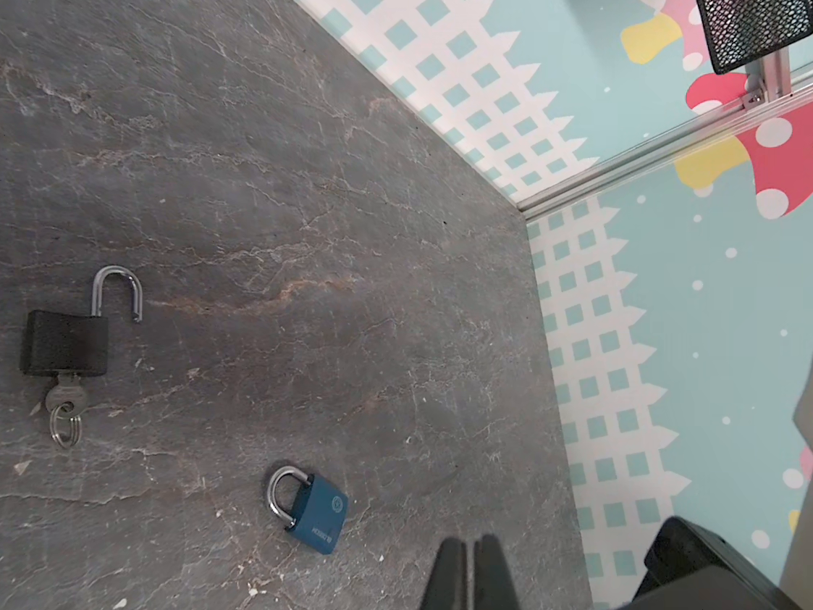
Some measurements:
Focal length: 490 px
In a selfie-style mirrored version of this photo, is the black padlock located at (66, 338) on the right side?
yes

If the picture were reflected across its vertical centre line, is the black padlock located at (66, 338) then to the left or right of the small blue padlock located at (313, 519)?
right

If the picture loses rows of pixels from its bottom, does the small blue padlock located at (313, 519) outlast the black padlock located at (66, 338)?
no

